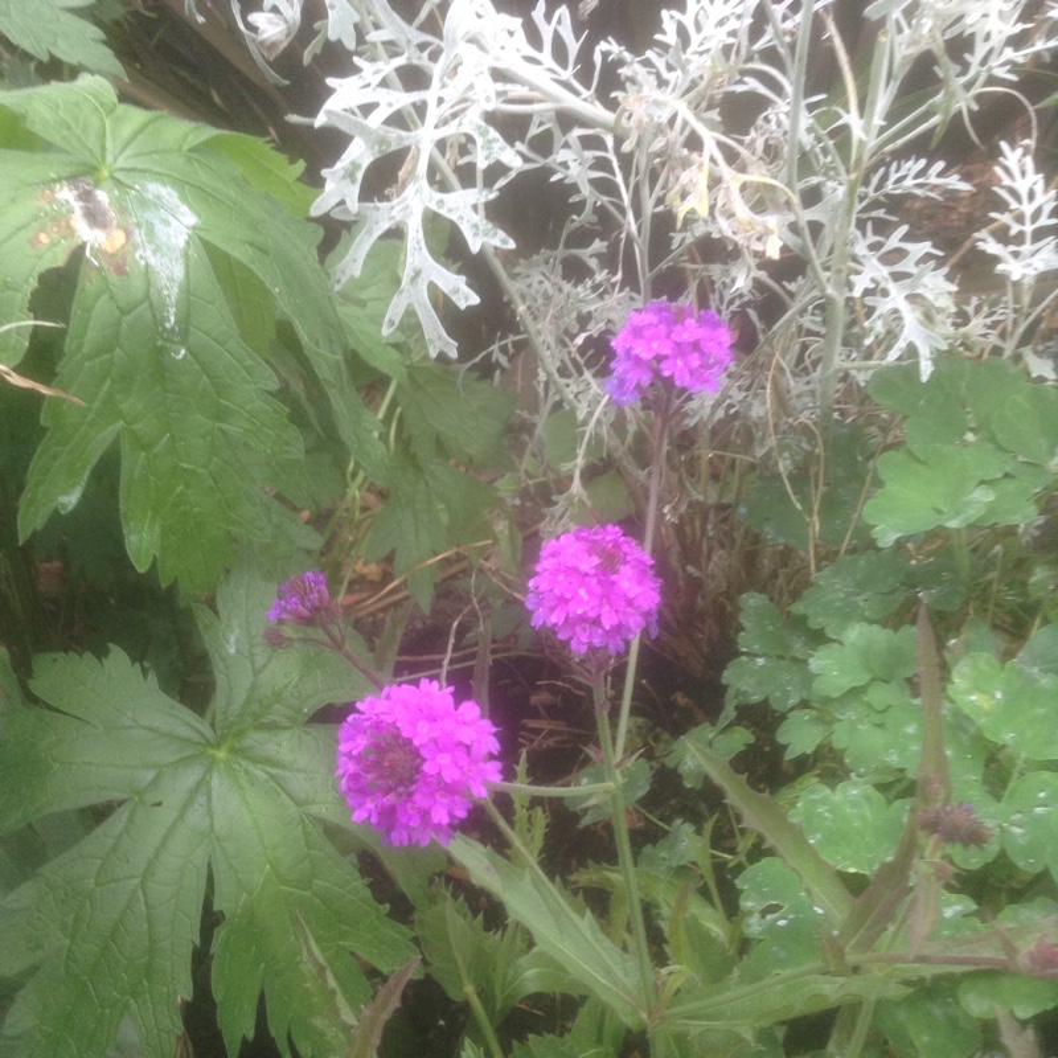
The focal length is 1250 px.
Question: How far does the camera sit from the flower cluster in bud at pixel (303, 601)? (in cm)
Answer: It's about 34.1 centimeters away.

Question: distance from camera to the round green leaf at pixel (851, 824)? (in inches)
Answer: Maybe 14.4 inches.

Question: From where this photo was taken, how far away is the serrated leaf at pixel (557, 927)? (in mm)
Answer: The serrated leaf at pixel (557, 927) sits about 357 millimeters away.

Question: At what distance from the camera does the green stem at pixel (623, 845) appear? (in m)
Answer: Depth: 0.352 meters.

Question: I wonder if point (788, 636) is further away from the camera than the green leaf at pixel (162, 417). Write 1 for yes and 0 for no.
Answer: 1

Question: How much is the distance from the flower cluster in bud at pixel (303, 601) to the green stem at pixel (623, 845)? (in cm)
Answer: Best guess: 11.3 centimeters.

